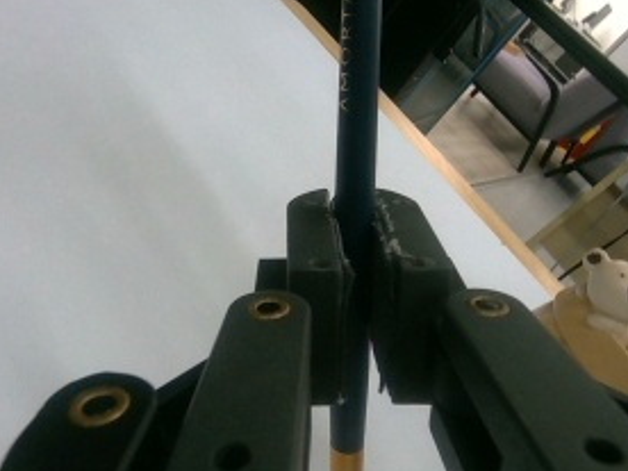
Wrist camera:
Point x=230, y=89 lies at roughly 13.1 in from the camera.
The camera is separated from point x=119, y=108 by 10.0 in.
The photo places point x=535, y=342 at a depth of 2.6 in.
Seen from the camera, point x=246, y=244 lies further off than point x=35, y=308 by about 3.1 in.
